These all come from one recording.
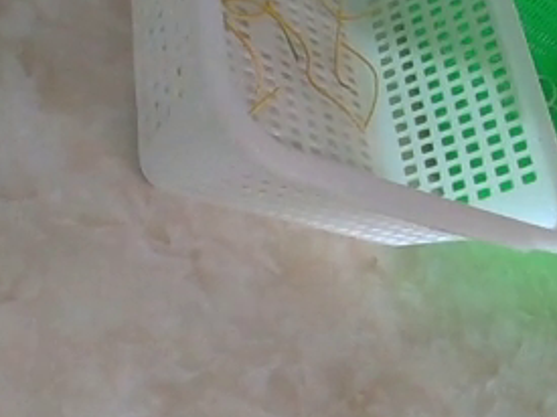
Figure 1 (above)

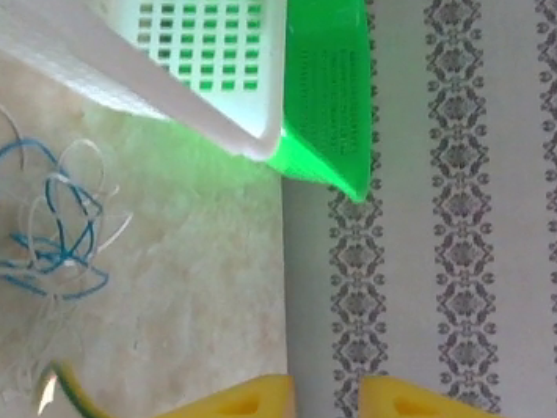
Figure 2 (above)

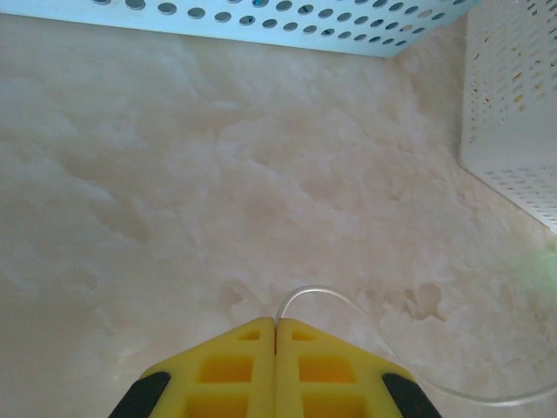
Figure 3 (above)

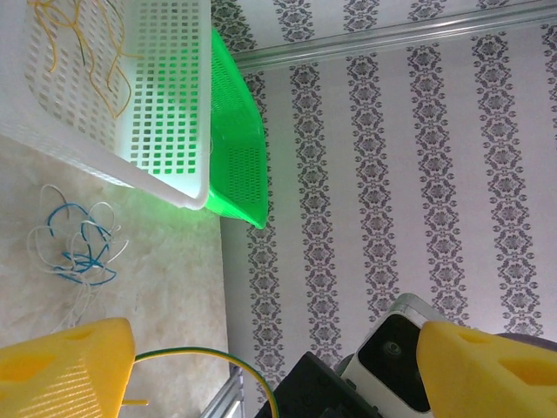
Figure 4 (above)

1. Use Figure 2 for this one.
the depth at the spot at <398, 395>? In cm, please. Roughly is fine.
8 cm
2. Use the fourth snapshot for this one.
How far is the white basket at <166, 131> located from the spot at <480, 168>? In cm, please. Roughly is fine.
65 cm
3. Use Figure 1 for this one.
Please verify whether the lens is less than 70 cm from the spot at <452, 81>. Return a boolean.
true
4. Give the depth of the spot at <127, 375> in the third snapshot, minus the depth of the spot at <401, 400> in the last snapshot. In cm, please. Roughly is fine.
-2 cm
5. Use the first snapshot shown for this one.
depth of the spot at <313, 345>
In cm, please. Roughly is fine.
42 cm
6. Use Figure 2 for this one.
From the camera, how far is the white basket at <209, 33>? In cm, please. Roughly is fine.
39 cm
